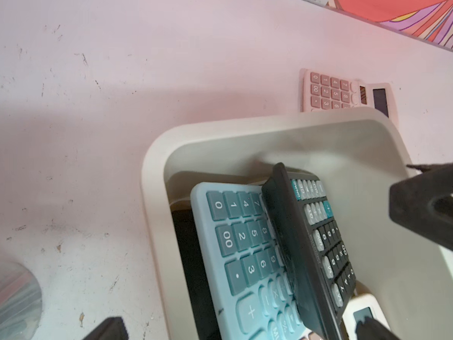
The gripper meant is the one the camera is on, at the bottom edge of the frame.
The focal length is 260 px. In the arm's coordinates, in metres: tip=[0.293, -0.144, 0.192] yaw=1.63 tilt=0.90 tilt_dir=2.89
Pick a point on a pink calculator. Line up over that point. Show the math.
Pink calculator: at (343, 92)
Spot straight below the gripper: (173, 309)
Offset right in the image: about 0.234 m
Offset up in the image: about 0.290 m
Image right, in the arm's axes = (cos(yaw), sin(yaw)) = (cos(1.63), sin(1.63)) = (-0.059, 0.998)
Image up, in the arm's axes = (-sin(yaw), cos(yaw)) = (-0.998, -0.059)
Move = offset right * image right + offset up * image up = 0.234 * (-0.059, 0.998) + 0.290 * (-0.998, -0.059) = (-0.303, 0.216) m
Goal = tip + move = (0.293, -0.144) + (-0.303, 0.216) = (-0.010, 0.072) m
Length of the move = sqrt((-0.303)^2 + 0.216^2) = 0.372 m
Already lined up (within 0.02 m)? 0.372 >= 0.02, so no
